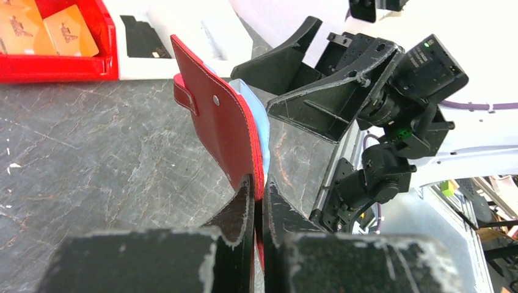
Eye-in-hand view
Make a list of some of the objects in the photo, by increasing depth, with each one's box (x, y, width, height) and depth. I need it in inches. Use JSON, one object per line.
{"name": "orange card", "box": [0, 5, 57, 51], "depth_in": 12.8}
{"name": "red plastic tray", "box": [0, 0, 119, 83], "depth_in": 13.0}
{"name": "orange card", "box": [43, 5, 56, 52], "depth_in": 13.6}
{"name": "white box", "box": [104, 0, 149, 80], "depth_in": 21.5}

